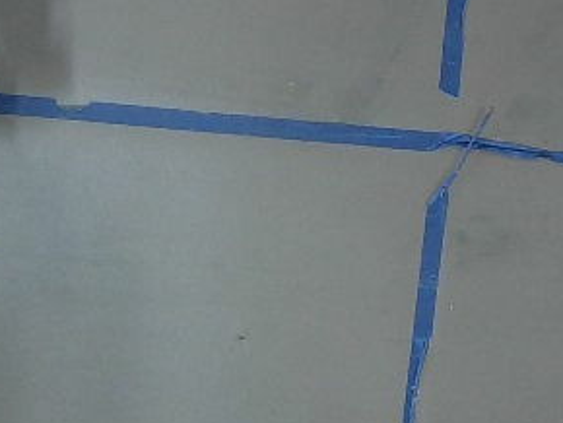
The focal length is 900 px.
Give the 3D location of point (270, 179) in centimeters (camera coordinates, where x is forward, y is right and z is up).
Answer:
(44.8, -0.5, 1.6)

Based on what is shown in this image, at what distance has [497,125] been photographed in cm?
43.3

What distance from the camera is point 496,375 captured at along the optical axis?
45.7cm

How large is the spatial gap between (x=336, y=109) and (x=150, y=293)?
0.132 metres

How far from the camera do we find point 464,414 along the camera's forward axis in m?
0.462

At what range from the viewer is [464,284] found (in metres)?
0.449

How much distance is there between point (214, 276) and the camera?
459 millimetres

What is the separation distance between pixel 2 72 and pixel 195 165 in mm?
101

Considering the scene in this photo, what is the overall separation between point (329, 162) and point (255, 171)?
1.44 inches

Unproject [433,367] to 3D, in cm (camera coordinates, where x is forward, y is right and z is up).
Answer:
(45.9, 7.8, -8.1)

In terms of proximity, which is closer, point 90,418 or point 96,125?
point 96,125

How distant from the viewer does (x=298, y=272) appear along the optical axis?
45.6cm

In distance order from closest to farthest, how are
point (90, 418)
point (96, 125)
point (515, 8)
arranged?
point (515, 8) < point (96, 125) < point (90, 418)

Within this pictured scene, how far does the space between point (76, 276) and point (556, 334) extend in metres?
0.244

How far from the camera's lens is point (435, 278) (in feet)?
1.477

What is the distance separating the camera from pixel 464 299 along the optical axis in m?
0.451

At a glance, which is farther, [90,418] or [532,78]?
[90,418]

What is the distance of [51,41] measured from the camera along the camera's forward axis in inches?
17.48

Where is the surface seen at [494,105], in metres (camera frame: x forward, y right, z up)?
(0.431, 0.103, 0.052)

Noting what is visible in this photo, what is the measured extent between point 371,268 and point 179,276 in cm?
9.6

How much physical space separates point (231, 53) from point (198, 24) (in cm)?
2.1

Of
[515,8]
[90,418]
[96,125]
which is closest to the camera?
[515,8]
